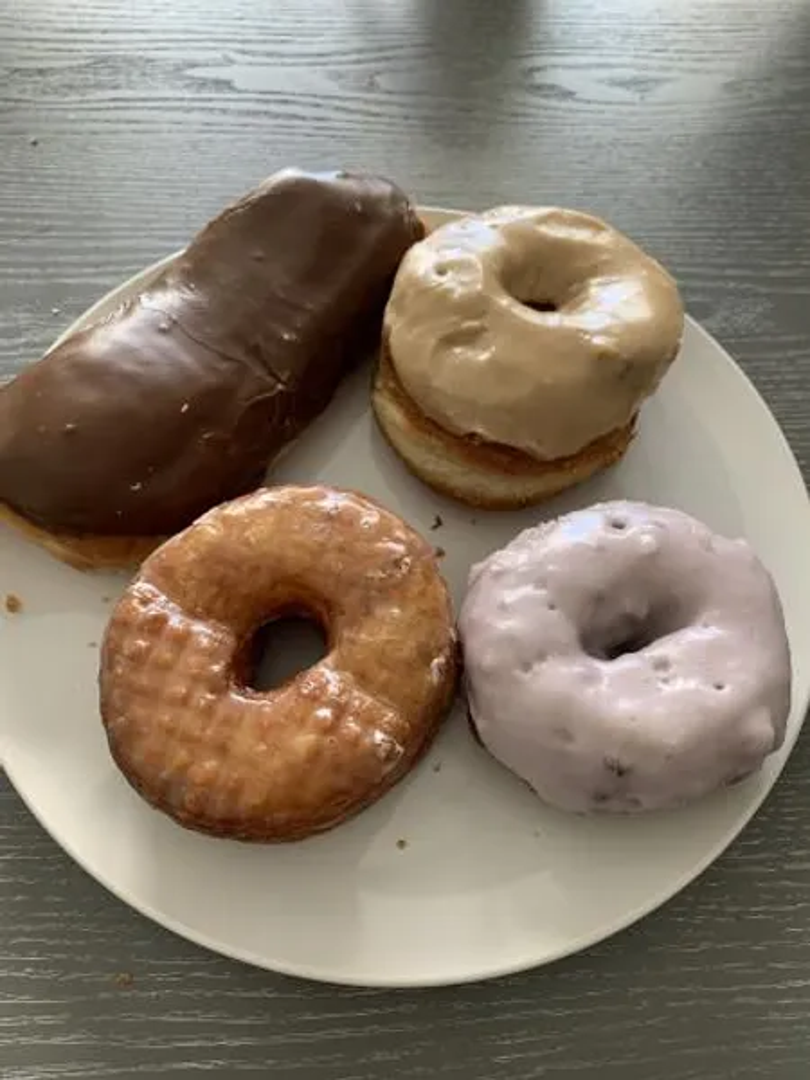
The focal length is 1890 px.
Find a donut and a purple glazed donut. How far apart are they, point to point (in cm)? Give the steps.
Donut: at (305, 717), depth ~ 47.6 cm
Purple glazed donut: at (625, 657), depth ~ 48.5 cm
Difference across the image ~ 8.3 cm
Depth difference = 48.5 - 47.6 = 0.9 cm
Straight-line distance = sqrt(difference across the image**2 + depth difference**2) = sqrt(8.3**2 + 0.9**2) = 8.3 cm
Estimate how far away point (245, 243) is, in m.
0.533
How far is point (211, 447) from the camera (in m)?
0.515
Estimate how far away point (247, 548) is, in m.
0.492
